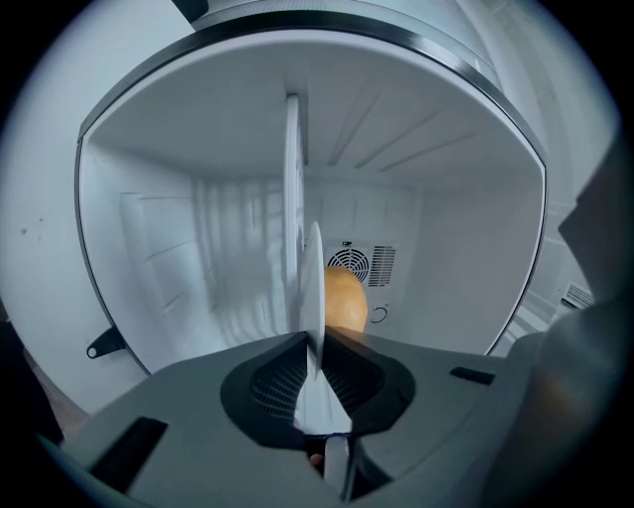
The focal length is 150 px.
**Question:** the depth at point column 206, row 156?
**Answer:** 4.9 inches

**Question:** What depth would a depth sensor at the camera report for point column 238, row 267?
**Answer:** 10.4 inches

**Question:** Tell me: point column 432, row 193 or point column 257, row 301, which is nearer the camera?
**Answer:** point column 432, row 193

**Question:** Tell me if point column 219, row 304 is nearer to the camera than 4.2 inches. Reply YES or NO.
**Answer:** NO

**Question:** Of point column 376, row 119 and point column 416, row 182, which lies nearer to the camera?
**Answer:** point column 376, row 119

